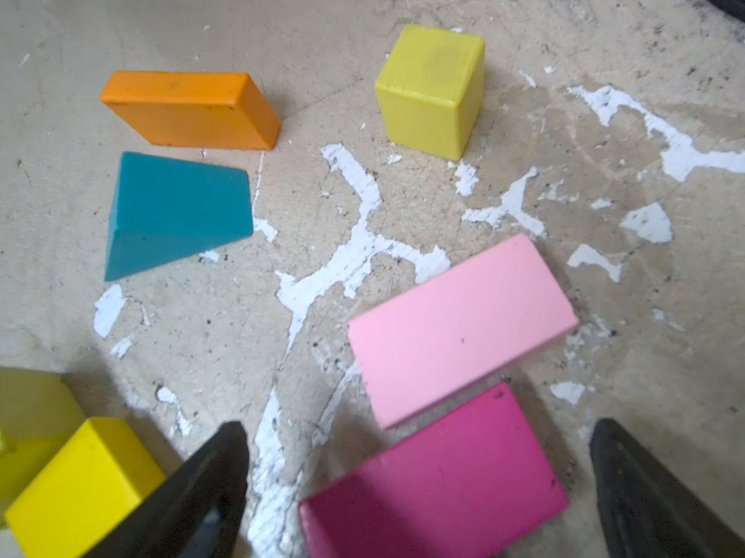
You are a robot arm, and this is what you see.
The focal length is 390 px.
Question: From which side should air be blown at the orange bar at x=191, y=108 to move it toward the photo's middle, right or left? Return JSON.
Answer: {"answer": "left"}

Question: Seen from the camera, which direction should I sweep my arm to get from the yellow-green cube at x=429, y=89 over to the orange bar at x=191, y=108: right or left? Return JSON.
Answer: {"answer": "left"}

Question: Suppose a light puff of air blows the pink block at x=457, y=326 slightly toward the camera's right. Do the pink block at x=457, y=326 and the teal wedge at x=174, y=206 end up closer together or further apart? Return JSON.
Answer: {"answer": "further apart"}

